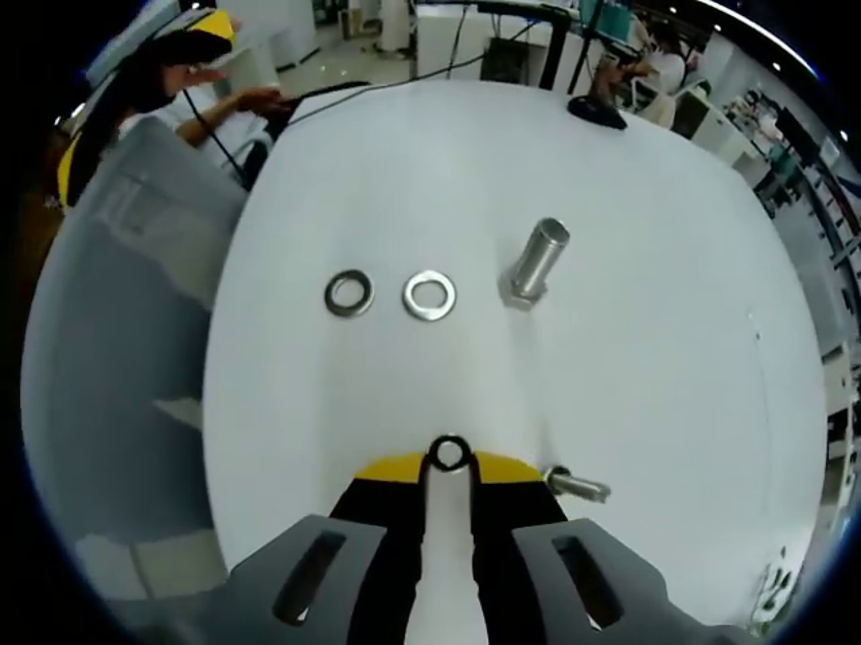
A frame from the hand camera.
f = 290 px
what depth is the small washer at 428,315 at
A. 181 mm
B. 302 mm
C. 108 mm
D. 504 mm
Answer:
A
How broad is the small washer at 428,315?
A. 34 mm
B. 124 mm
C. 65 mm
Answer:
A
